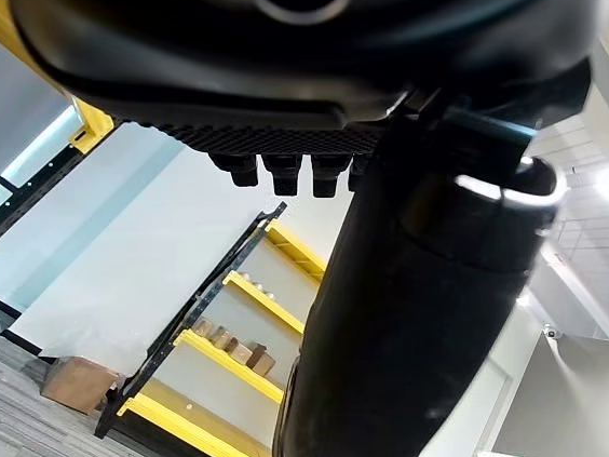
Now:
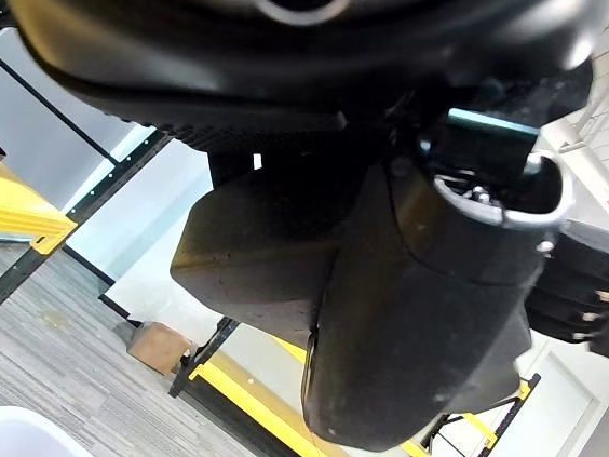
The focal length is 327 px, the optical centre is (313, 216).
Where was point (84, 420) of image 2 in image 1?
out of view
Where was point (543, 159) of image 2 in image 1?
on the gripper
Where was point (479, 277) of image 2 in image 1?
on the gripper
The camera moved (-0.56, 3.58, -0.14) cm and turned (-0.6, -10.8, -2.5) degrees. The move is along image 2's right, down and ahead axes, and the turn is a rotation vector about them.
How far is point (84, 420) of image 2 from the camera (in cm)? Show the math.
Match in image 1: out of view, so can't triangulate
Depth by eye ≈ 105.1 cm
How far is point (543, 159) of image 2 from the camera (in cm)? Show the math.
Match in image 1: it moves with the camera, so can't triangulate
Depth by eye ≈ 7.4 cm
